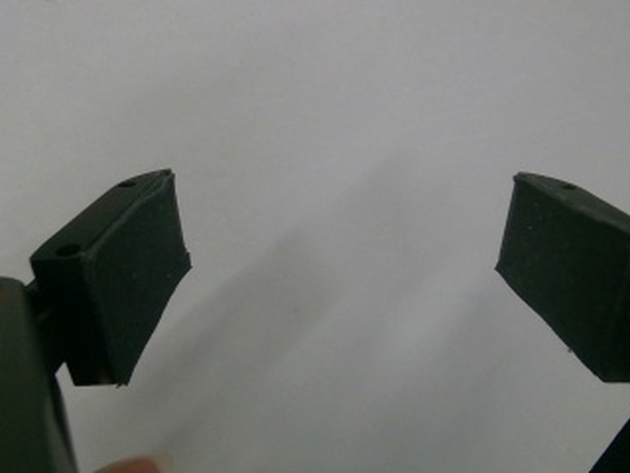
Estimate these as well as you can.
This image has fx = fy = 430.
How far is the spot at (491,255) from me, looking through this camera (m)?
0.154 meters.

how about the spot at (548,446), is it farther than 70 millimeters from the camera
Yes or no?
Yes.

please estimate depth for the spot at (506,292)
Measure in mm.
150 millimeters.

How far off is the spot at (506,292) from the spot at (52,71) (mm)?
183 millimeters.

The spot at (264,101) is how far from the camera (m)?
0.163 meters.

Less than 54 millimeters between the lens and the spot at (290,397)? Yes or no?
No.

